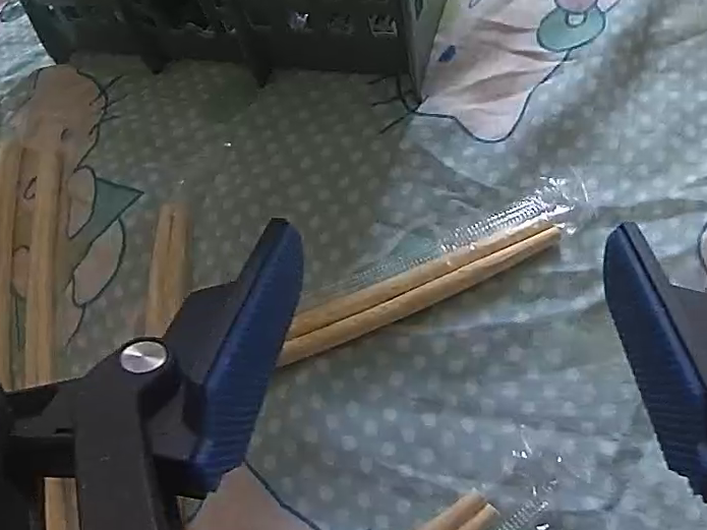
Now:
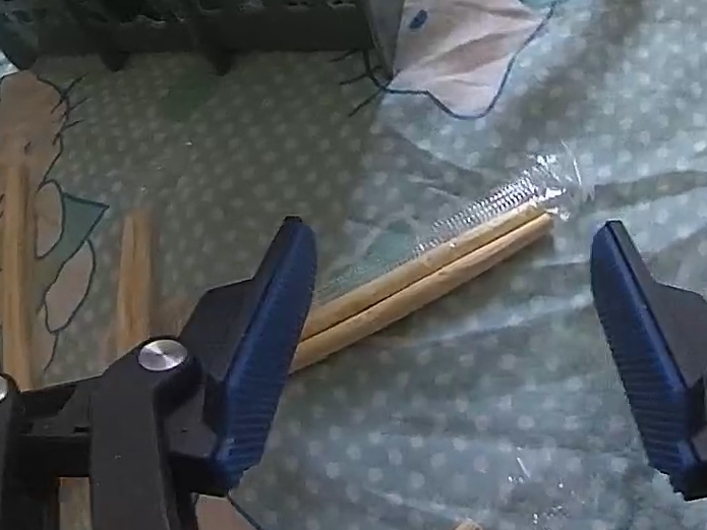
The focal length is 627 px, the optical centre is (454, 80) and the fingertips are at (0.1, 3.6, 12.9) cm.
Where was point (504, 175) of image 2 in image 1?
[519, 193]
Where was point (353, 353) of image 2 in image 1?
[374, 338]
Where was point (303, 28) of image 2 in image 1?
[345, 51]
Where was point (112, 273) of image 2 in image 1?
[144, 256]
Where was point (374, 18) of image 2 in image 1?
[413, 47]
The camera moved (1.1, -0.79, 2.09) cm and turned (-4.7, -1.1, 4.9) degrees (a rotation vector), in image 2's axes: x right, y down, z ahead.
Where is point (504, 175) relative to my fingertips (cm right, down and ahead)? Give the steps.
In image 1: (519, 193)
Lens distortion: small
With the camera's turn undone = (519, 193) rotated by (4.7, 1.1, -4.9) degrees = (538, 134)
Parallax in y = 134 - 175 = -41 px
Pixels from centre = 134 - 80 = 54 px
Depth = (focal length * move down - pixels from centre * move ahead) / parallax = (627 * (-0.79) - 54 * 2.09) / (-41) = (-495.33 - 112.86) / (-41) = -608.19 / (-41) = 14.8 cm
Right of the camera = (x - centre x) * depth / focal length = (504 - 454) * 14.8 / 627 = 1.2 cm
Down from the camera = (y - centre y) * depth / focal length = (175 - 80) * 14.8 / 627 = 2.2 cm
From the fingertips = (right, down, depth) - fingertips = (1.2, 2.2, 14.8) - (0.1, 3.6, 12.9) = (1.1, -1.4, 1.9) cm
Would closing now pinch that exact spot? no
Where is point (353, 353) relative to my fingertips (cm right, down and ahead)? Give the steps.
In image 1: (374, 338)
Lens distortion: large, but it has little effect on this depth
With the camera's turn undone = (374, 338) rotated by (4.7, 1.1, -4.9) degrees = (408, 284)
Parallax in y = 284 - 353 = -69 px
Pixels from centre = 284 - 80 = 204 px
Depth = (focal length * move down - pixels from centre * move ahead) / parallax = (627 * (-0.79) - 204 * 2.09) / (-69) = (-495.33 - 426.36) / (-69) = -921.69 / (-69) = 13.4 cm
Right of the camera ≈ -2.3 cm
Down from the camera ≈ 6.3 cm
From the fingertips = (right, down, depth) - fingertips = (-2.3, 6.3, 13.4) - (0.1, 3.6, 12.9) = (-2.4, 2.7, 0.5) cm
Would closing now pinch that exact spot? no
